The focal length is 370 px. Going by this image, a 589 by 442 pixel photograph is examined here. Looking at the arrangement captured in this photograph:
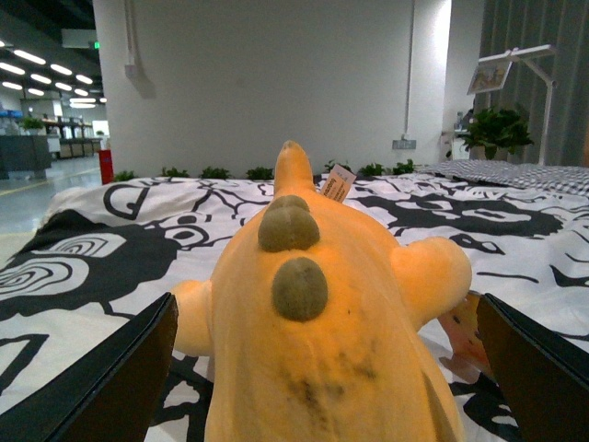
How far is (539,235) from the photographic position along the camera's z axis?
0.574 m

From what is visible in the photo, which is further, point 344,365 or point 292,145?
point 292,145

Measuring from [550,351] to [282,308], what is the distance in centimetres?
6.6

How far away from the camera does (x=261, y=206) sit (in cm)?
81.6

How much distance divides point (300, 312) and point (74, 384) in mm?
57

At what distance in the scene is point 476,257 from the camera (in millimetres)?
471

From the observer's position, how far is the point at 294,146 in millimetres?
291

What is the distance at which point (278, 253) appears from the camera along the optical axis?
12.6cm

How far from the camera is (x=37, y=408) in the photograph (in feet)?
0.204

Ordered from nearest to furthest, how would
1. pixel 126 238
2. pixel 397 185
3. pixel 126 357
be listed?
pixel 126 357
pixel 126 238
pixel 397 185

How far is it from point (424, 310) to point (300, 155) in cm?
15.1

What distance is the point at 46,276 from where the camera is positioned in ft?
1.289

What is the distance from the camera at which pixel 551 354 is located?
77 millimetres

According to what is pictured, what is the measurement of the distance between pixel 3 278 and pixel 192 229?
27.2 centimetres

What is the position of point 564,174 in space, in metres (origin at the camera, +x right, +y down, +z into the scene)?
(0.845, -0.159, 1.136)

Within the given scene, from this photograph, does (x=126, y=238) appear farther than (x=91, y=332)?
Yes

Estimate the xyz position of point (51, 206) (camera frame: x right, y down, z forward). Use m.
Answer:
(-0.454, -0.035, 0.680)
